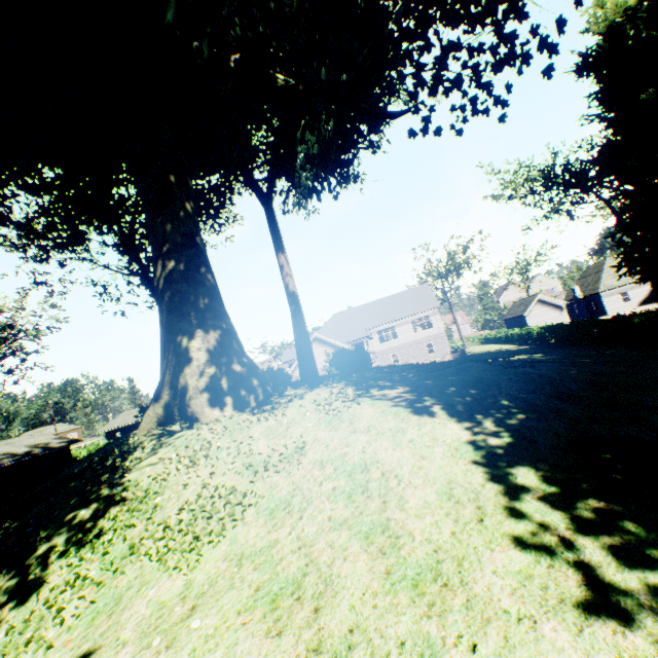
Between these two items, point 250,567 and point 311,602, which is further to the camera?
point 250,567

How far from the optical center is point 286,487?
18.1 feet

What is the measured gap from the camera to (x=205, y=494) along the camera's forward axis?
19.6 feet

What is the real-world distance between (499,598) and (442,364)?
8494 millimetres

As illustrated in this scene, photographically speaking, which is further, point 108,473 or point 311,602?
point 108,473

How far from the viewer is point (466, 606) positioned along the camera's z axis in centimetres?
295

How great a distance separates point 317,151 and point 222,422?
10619mm

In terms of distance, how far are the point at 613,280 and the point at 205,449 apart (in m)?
58.7

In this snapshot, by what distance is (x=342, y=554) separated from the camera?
12.8ft

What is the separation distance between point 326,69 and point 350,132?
6.98 metres

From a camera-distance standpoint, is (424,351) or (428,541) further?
(424,351)

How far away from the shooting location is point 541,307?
47375mm

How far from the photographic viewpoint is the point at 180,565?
4457mm

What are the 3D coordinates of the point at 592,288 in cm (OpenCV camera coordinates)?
(3850, -593, 4803)

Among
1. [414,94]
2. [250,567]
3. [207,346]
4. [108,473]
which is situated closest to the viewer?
[250,567]

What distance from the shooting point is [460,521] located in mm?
4055

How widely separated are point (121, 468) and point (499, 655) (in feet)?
28.6

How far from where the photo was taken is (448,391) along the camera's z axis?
8.16 meters

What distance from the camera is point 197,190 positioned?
25.0 m

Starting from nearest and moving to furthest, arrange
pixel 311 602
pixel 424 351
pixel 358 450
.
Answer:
pixel 311 602, pixel 358 450, pixel 424 351

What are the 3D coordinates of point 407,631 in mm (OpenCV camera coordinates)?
(672, 2588, 2812)

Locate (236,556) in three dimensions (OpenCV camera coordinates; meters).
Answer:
(-1.22, 3.01, 4.35)

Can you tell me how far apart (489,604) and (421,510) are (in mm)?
1517
